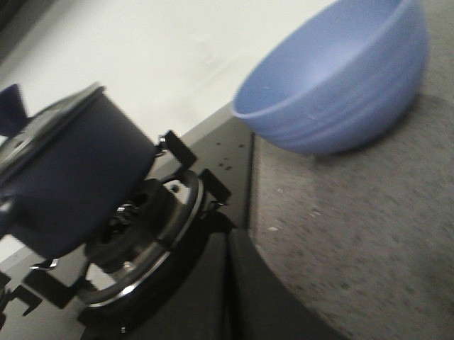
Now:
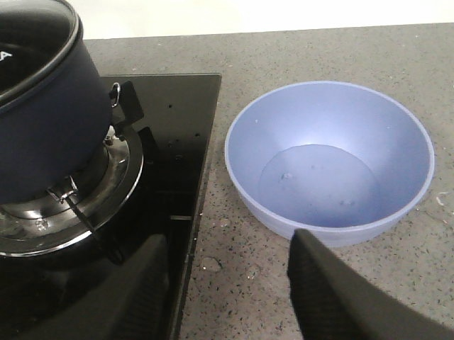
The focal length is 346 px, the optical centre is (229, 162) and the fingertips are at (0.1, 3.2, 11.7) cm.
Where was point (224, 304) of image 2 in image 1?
[293, 248]
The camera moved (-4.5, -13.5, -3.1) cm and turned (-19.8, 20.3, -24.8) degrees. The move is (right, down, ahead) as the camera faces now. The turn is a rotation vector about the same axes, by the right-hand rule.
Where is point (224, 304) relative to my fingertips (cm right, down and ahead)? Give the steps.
Same point in image 1: (293, 248)
Lens distortion: small
Corrected for the turn = (293, 248) rotated by (19.8, -20.3, 24.8) degrees = (156, 121)
Disparity in y = 121 − 304 = -183 px
Pixels from centre = 121 − 162 = -41 px
Depth = (focal length × move down − pixels from centre × move ahead) ÷ disparity = (346 × (-13.5) − (-41) × (-3.1)) ÷ (-183) = (-4671 − 127.1) ÷ (-183) = -4798.1 ÷ (-183) = 26.2 cm
Right of the camera = (x − centre x) × depth ÷ focal length = (224 − 229) × 26.2 ÷ 346 = -0.4 cm
Down from the camera = (y − centre y) × depth ÷ focal length = (304 − 162) × 26.2 ÷ 346 = 10.8 cm
From the fingertips = (right, down, depth) − fingertips = (-0.4, 10.8, 26.2) − (0.1, 3.2, 11.7) = (-0.5, 7.6, 14.5) cm
Would the fingertips close on that exact spot? no
